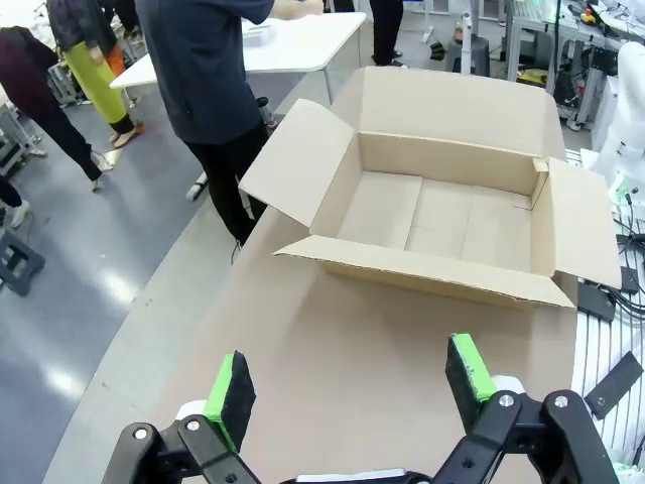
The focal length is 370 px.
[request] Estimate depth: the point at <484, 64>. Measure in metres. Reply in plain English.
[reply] As far as I can tell, the point at <484, 64> is 2.13 meters from the camera.
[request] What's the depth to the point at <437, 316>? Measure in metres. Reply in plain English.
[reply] The point at <437, 316> sits 0.52 meters from the camera.
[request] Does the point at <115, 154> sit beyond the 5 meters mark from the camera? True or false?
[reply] False
